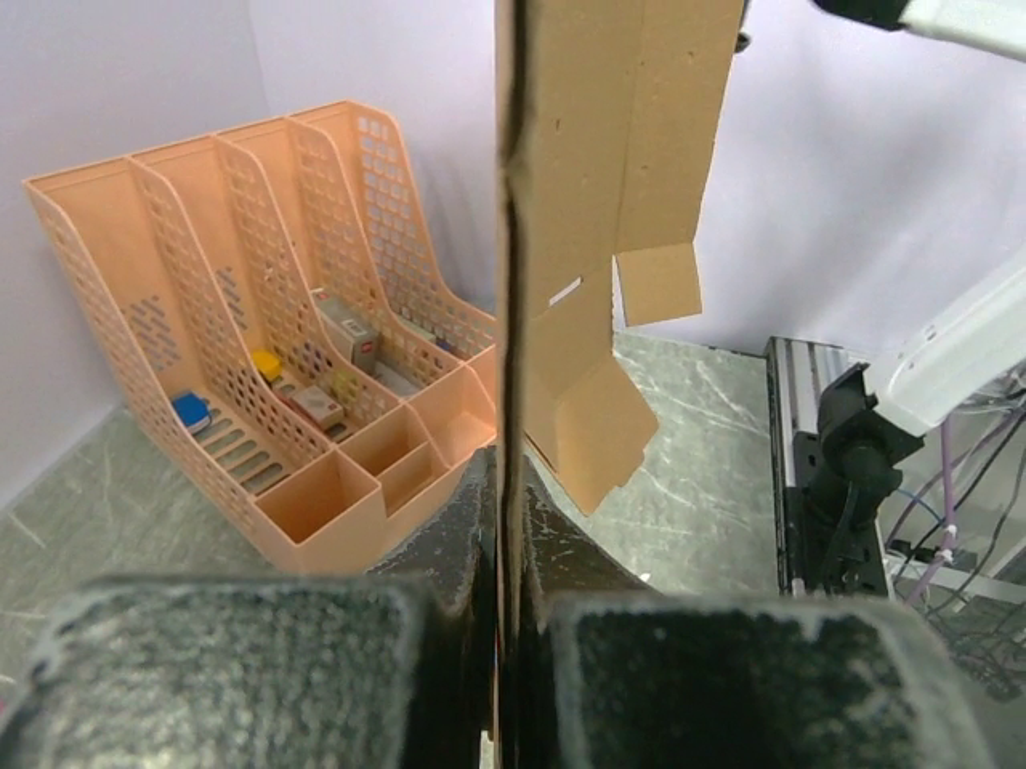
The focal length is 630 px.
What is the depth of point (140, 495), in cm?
60.3
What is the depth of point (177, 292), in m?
0.626
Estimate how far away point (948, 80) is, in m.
0.616
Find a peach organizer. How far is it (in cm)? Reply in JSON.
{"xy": [194, 244], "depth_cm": 53.4}
